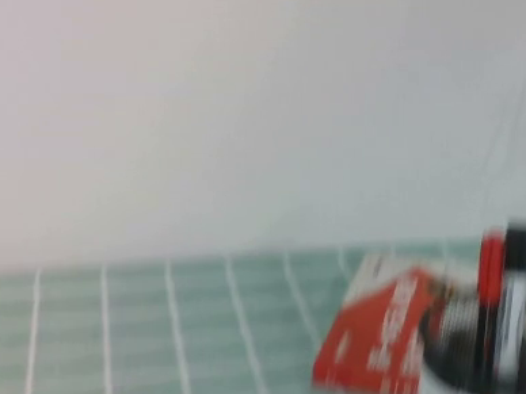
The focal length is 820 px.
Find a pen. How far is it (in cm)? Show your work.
Position in the image: (519, 237)
Edge pixels: (503, 380), (521, 226)
Span in the image = √((521 - 503)² + (380 - 226)²) = 155 px
True span ≈ 8.0 cm
Distance = focal length × true span / span in the image = 820 × 8.0 / 155 = 42.3 cm
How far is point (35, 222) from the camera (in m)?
0.619
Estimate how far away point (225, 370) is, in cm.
54.9
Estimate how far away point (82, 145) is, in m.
0.596
